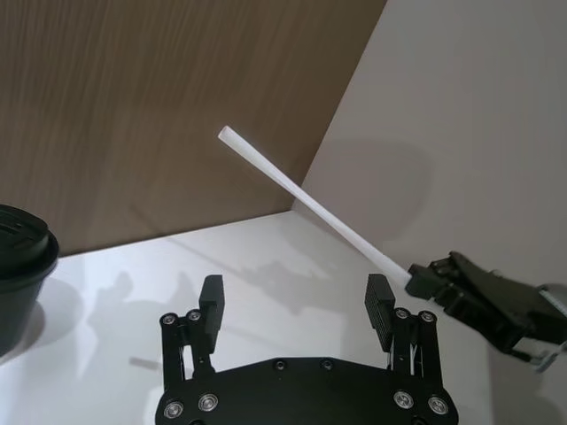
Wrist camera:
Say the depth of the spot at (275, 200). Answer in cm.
72.9 centimeters
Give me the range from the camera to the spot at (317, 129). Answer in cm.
72.6 centimeters
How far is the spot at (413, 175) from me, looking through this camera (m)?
0.657 meters
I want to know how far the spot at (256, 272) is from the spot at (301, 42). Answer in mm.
360 millimeters
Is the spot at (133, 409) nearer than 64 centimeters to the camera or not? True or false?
true
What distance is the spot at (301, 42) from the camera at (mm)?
539 millimeters
